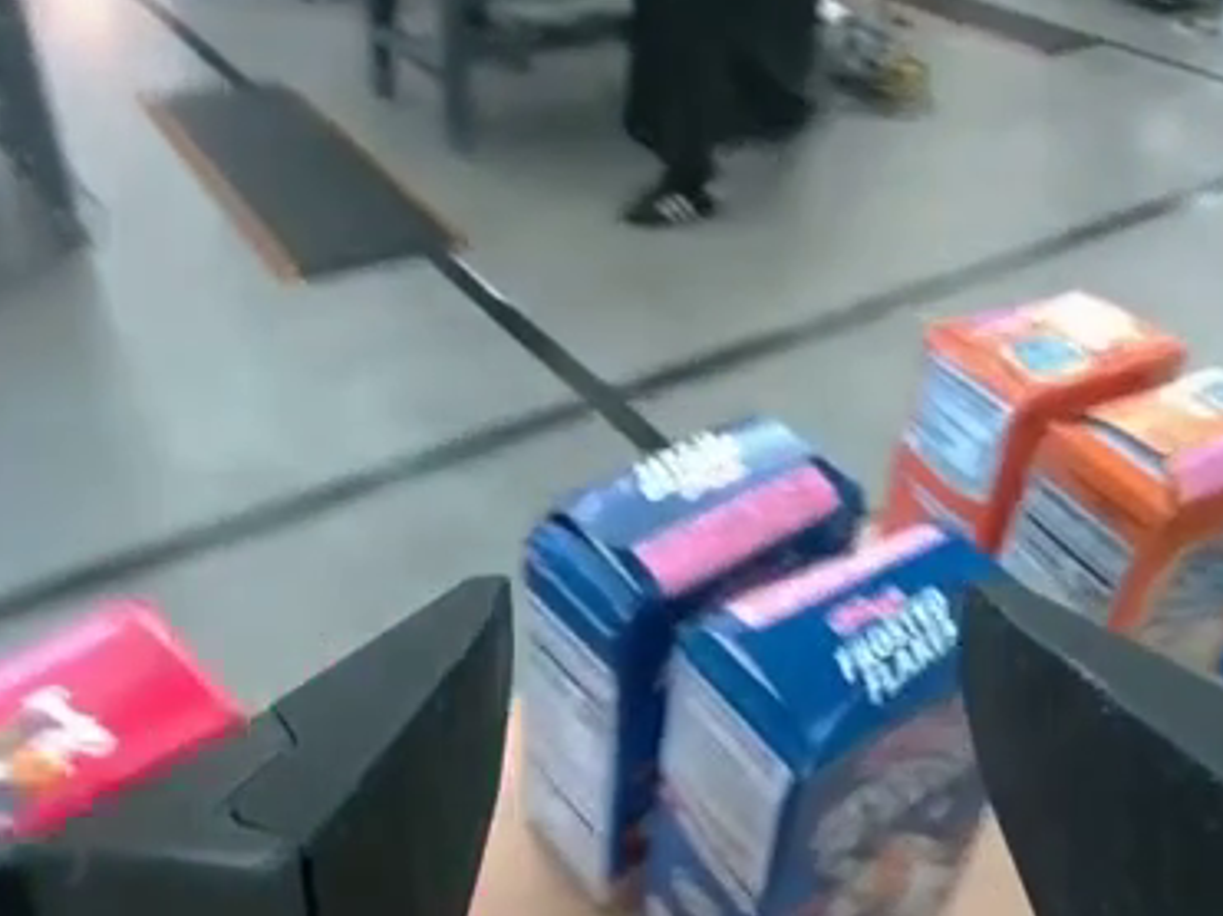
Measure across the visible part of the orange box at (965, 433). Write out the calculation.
True span ~ 9.9 cm
Opposite edges: (882, 516), (1103, 299)
Span in pixels = sqrt((1103 - 882)**2 + (516 - 299)**2) = 310 px
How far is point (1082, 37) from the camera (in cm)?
497.3
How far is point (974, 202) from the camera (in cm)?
337.2
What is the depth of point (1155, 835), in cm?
7.3
